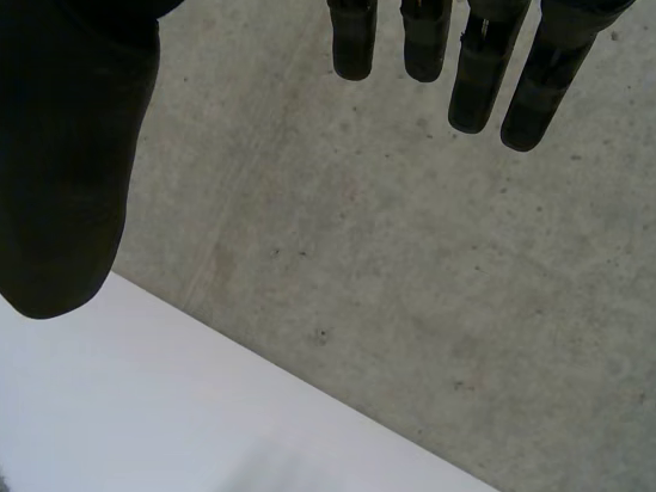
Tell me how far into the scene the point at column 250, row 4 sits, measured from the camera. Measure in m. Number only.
0.660
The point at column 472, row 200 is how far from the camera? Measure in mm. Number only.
623
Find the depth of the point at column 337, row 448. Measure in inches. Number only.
22.1
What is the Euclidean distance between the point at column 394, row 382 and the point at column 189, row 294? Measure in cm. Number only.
33.2
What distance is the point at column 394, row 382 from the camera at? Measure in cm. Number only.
66.4
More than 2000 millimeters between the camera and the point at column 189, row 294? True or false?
False.
